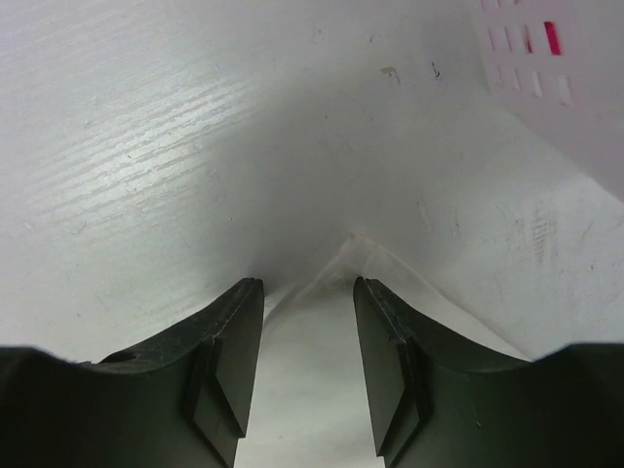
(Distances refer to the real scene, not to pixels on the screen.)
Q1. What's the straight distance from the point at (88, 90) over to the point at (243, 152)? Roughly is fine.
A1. About 52mm apart.

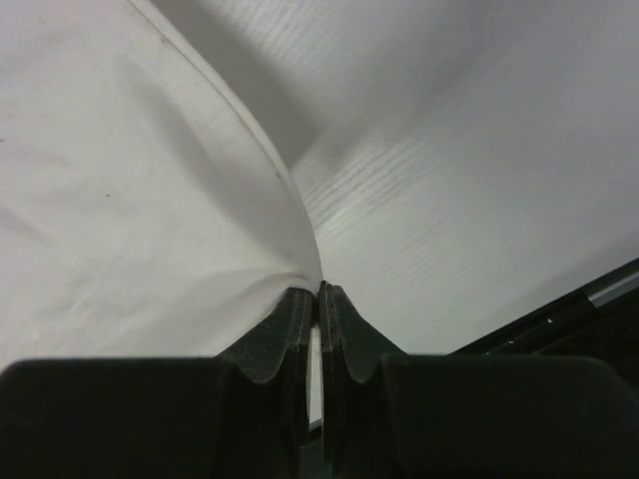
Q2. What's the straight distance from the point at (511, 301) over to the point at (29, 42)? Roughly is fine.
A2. About 279mm apart.

